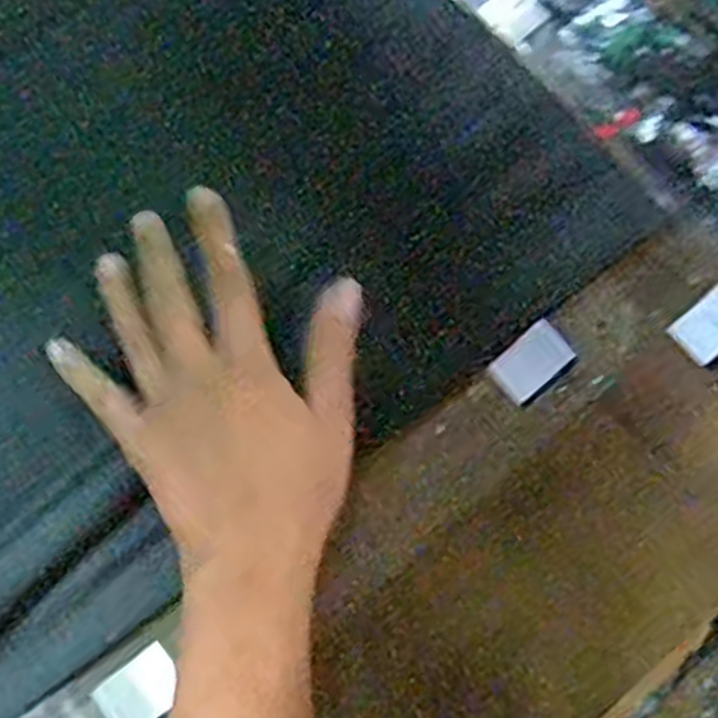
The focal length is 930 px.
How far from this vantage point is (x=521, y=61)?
542 millimetres

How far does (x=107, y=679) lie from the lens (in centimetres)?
45.9

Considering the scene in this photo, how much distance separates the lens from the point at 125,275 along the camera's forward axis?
18.30 inches

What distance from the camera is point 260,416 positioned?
42.5cm

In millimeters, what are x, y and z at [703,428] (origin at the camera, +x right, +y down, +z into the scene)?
(182, 37, 489)

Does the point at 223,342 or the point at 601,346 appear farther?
the point at 601,346

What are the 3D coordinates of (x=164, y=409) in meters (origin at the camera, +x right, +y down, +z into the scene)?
(-0.088, 0.023, 0.426)

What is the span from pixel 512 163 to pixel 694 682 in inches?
11.48

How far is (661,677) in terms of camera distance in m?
0.457

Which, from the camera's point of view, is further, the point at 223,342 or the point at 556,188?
the point at 556,188

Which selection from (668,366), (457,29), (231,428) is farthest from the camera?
(457,29)

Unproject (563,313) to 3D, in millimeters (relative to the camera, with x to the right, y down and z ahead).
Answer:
(113, -25, 508)

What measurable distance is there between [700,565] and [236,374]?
255 millimetres

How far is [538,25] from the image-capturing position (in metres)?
0.544

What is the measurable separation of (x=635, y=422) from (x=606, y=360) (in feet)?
0.120

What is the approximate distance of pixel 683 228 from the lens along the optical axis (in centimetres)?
50.5

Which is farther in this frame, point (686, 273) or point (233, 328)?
point (686, 273)

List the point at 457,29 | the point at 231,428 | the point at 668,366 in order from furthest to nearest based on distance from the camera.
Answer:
1. the point at 457,29
2. the point at 668,366
3. the point at 231,428

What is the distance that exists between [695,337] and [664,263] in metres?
0.044

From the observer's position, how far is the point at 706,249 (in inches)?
19.69

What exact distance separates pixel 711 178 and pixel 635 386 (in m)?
0.125

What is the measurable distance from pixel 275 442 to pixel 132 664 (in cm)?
14.0

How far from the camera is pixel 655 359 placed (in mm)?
496
